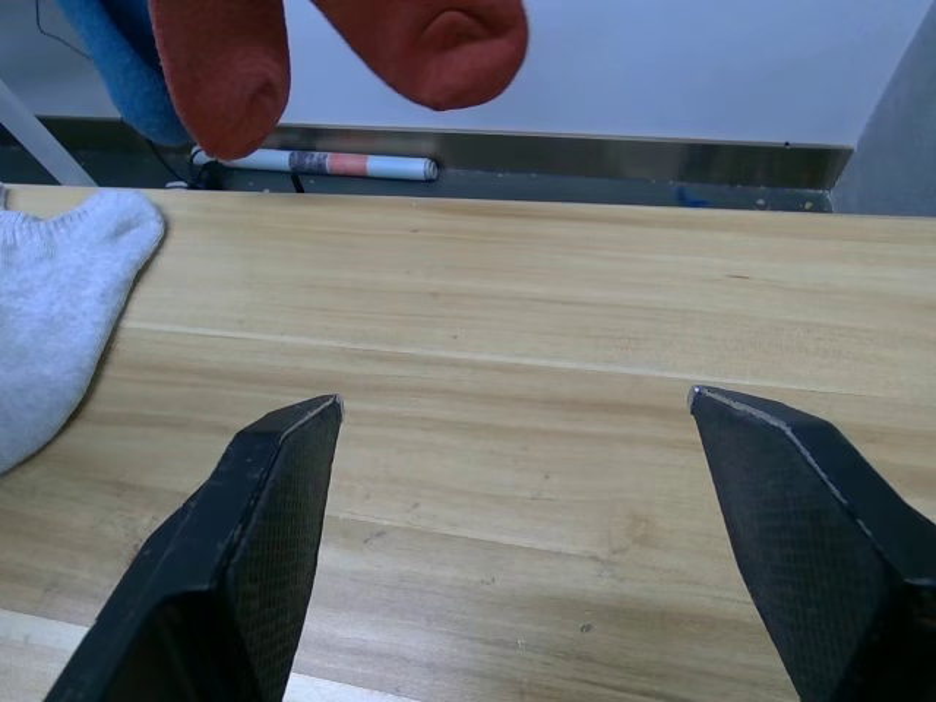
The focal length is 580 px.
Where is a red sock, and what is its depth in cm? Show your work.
Pixel: (223, 47)
Opposite edges: (167, 79), (288, 79)
Size in pixels = 288 - 167 = 121 px
Physical size ≈ 6.1 cm
Distance = focal length × physical size / size in pixels = 580 × 6.1 / 121 = 29.2 cm
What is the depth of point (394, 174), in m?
1.279
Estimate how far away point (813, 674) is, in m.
0.069
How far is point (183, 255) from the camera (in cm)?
34.4
